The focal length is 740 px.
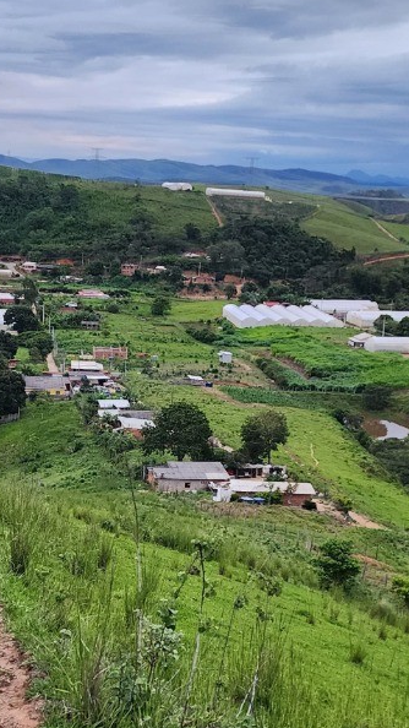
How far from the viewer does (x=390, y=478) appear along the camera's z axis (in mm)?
44400

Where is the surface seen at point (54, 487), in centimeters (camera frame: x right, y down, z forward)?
(-496, 410, 2391)

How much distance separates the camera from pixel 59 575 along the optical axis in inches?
280

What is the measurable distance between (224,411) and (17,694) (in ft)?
149

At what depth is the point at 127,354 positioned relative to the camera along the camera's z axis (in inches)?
2421

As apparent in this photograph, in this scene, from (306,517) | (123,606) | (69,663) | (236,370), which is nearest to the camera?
(69,663)

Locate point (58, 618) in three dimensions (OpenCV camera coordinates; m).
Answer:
(-1.14, 1.99, 5.53)

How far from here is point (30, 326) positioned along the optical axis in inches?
2681

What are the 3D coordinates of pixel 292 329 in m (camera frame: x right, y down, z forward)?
(8.80, -3.17, 78.81)

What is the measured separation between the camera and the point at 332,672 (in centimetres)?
782

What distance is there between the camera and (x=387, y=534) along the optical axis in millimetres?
29375

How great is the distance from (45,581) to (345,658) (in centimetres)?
422

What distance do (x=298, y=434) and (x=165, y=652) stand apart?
43298 millimetres

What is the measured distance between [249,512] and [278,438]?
13.6 m

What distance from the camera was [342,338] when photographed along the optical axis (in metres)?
77.5

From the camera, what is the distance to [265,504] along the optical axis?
32.5 metres

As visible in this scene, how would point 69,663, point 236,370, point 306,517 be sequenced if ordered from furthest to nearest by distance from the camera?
point 236,370 → point 306,517 → point 69,663

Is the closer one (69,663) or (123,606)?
(69,663)

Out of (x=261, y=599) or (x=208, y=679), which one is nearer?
(x=208, y=679)

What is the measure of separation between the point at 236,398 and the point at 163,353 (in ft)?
39.0

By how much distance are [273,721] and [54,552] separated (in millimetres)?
3538

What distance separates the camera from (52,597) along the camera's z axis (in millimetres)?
6173
